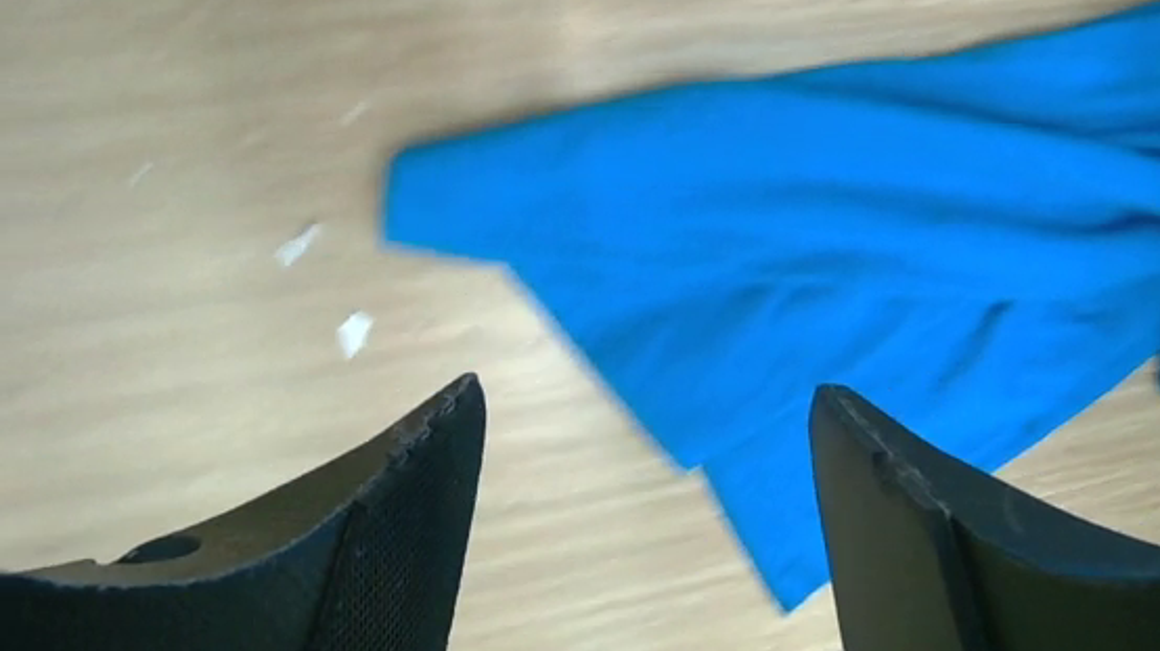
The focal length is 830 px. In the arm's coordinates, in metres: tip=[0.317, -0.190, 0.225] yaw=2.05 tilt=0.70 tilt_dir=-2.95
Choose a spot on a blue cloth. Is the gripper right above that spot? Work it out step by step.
Blue cloth: at (966, 237)
Going straight down, the gripper lands at: (541, 238)
Offset right in the picture ≈ 0.193 m
Offset up in the picture ≈ -0.003 m
Picture right, in the arm's axes = (cos(yaw), sin(yaw)) = (cos(2.05), sin(2.05)) = (-0.461, 0.887)
Picture up, in the arm's axes = (-sin(yaw), cos(yaw)) = (-0.887, -0.461)
Move = offset right · picture right + offset up · picture up = 0.193 · (-0.461, 0.887) + (-0.003) · (-0.887, -0.461) = (-0.086, 0.173) m
Goal = tip + move = (0.317, -0.190) + (-0.086, 0.173) = (0.231, -0.017) m
Length of the move = √((-0.086)² + 0.173²) = 0.193 m
Lined up (within 0.02 m)? 0.193 ≥ 0.02, so no
